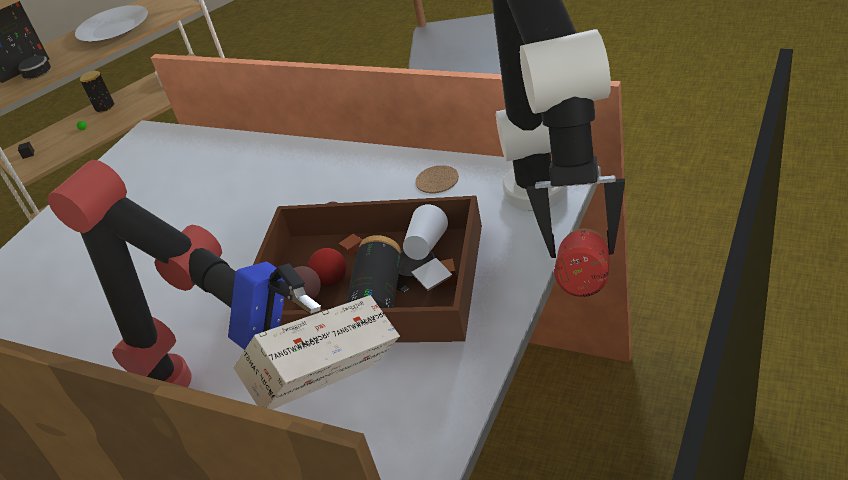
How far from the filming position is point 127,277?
4.208ft

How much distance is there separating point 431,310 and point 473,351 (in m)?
0.10

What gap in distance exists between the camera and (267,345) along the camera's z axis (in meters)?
1.07

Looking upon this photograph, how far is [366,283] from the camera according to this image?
57.55 inches

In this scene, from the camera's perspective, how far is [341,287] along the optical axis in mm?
1597

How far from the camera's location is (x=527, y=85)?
1.21 meters

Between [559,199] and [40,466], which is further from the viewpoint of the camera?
[559,199]

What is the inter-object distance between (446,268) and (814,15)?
262.4cm

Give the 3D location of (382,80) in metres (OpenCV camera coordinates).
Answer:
(-0.096, -0.369, 1.985)

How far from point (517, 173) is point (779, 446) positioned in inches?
37.93

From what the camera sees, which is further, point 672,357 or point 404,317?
point 672,357

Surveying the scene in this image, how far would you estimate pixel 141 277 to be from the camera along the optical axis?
1.74 m

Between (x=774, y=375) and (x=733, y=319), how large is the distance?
124.6 cm

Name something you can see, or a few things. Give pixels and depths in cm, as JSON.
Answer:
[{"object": "block", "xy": [350, 244], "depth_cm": 165.9}, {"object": "cup", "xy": [424, 231], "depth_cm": 154.4}]

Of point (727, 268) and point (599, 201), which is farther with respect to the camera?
point (599, 201)

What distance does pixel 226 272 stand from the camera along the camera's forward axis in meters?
1.26

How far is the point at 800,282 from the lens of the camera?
2387 millimetres

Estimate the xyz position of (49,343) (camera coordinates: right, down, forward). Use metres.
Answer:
(-0.712, 0.197, 1.632)
